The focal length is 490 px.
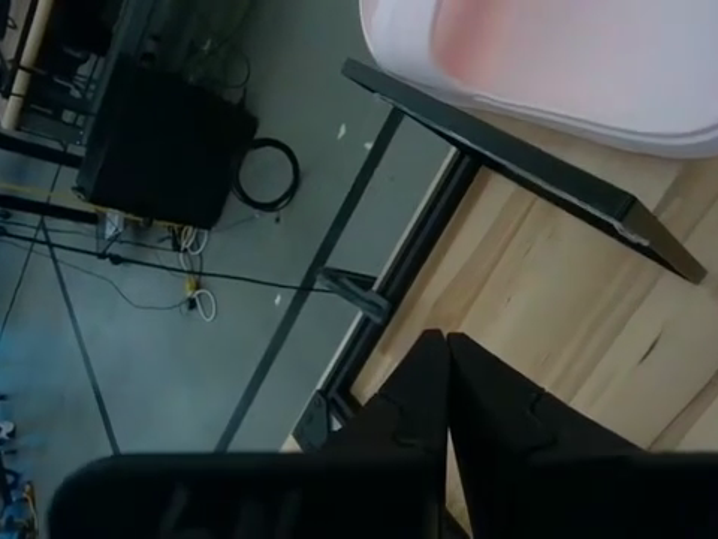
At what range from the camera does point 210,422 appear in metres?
2.188

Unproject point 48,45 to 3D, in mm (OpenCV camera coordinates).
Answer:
(-1297, -939, 2145)

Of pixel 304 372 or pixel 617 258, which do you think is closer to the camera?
pixel 617 258

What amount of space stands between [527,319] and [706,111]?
237 millimetres

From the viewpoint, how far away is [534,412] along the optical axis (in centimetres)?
6.6

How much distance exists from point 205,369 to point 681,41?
2320 mm

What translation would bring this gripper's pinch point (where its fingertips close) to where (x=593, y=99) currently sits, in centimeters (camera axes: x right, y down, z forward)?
(7.8, -9.1, 8.5)

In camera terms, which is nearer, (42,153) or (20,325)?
(42,153)

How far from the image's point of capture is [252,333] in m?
2.072

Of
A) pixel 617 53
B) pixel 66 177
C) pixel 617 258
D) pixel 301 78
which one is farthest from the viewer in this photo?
pixel 66 177

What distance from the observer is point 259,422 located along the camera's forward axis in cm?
195.1

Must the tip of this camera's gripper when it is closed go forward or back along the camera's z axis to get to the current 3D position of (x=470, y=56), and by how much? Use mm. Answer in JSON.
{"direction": "forward", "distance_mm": 135}

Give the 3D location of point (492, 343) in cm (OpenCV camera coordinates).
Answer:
(11.2, 6.2, 39.5)

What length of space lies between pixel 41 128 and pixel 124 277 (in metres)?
0.977

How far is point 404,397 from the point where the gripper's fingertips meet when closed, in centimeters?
3.8

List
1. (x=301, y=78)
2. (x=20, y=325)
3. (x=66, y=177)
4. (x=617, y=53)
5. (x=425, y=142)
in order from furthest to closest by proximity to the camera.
(x=20, y=325), (x=66, y=177), (x=301, y=78), (x=425, y=142), (x=617, y=53)

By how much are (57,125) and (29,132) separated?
0.130m

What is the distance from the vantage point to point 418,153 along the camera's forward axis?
1.591 meters

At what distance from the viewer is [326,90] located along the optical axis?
1977mm

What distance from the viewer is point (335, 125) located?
6.254ft

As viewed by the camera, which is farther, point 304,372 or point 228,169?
point 228,169

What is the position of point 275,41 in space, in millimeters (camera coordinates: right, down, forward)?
(-381, -1062, 2295)

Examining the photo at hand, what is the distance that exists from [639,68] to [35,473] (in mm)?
4396

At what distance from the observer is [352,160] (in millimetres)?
1810

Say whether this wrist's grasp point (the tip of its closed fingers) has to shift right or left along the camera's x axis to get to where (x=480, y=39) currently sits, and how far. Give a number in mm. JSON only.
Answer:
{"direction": "right", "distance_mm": 42}

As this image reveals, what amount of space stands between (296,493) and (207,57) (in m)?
3.042

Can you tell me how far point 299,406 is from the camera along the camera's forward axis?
1.805 metres
